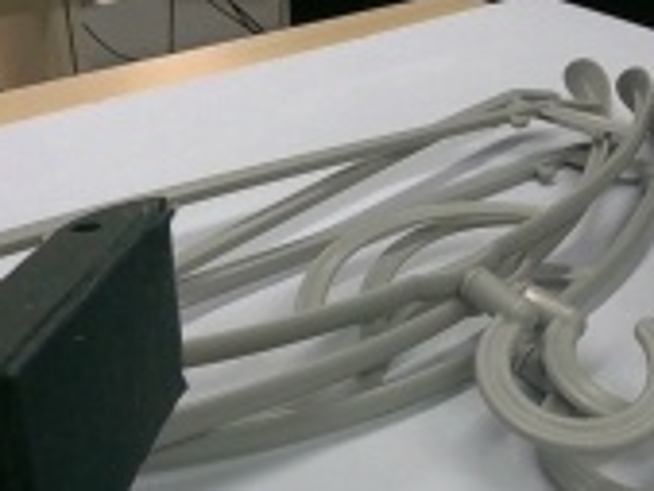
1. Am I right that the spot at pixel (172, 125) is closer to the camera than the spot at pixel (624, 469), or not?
No.
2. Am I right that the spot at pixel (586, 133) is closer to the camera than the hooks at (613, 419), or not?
No.
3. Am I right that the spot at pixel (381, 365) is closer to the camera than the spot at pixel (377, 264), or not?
Yes.
